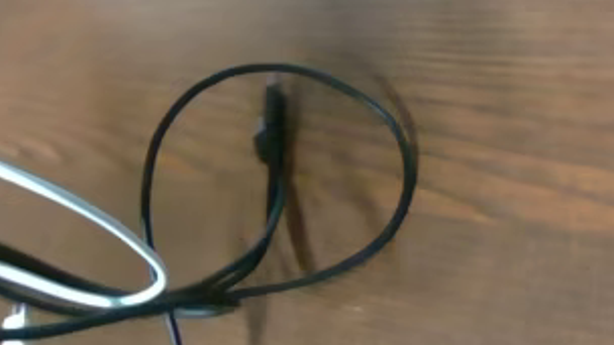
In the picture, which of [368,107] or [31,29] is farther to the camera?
[31,29]

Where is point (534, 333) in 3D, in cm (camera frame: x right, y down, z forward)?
(9.2, 6.5, 25.2)

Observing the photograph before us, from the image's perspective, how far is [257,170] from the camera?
388 millimetres

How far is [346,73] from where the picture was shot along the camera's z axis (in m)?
0.385

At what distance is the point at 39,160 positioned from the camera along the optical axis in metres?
0.526

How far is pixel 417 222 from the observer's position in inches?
12.18

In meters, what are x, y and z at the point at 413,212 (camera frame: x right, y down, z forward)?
(0.052, 0.020, 0.313)

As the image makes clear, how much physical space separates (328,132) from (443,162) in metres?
0.078

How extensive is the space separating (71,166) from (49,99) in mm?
90

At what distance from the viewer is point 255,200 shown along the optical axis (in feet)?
1.237

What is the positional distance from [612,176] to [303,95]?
19.0 centimetres

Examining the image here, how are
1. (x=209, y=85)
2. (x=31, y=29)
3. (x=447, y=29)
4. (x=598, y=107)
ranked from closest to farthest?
(x=598, y=107), (x=447, y=29), (x=209, y=85), (x=31, y=29)

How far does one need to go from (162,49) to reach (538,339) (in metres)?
0.357

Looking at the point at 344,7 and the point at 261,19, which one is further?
the point at 261,19

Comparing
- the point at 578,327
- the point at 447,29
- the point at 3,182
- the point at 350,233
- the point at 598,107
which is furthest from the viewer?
the point at 3,182

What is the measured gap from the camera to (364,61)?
38.2cm

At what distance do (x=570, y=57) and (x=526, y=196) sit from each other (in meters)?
0.074

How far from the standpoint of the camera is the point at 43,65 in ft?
1.946

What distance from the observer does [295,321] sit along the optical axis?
32.1 cm

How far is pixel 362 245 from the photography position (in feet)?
1.052

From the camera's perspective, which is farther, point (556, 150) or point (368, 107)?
point (368, 107)

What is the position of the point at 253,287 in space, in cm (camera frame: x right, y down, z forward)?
(-2.7, 6.0, 34.3)

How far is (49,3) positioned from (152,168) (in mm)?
289
